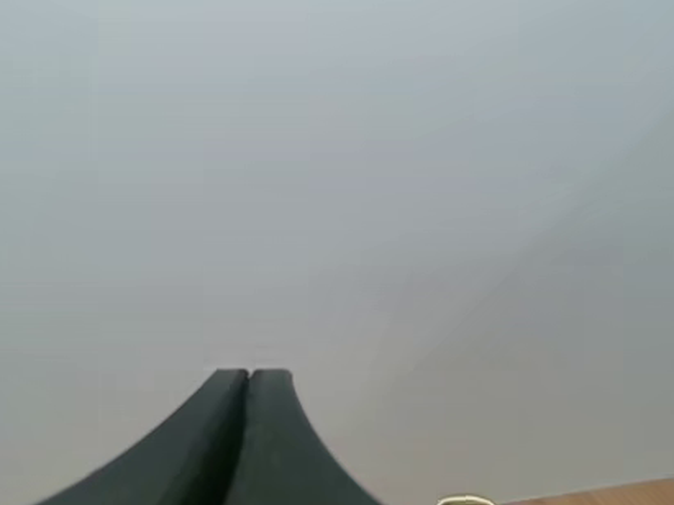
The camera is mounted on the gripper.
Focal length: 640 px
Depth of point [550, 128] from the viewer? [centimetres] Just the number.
50.3
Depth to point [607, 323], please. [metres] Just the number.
0.552
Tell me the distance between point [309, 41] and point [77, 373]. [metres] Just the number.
0.326
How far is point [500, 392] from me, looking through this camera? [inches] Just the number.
22.1
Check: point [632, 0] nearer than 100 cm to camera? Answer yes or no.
yes
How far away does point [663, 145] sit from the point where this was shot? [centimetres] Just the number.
51.5
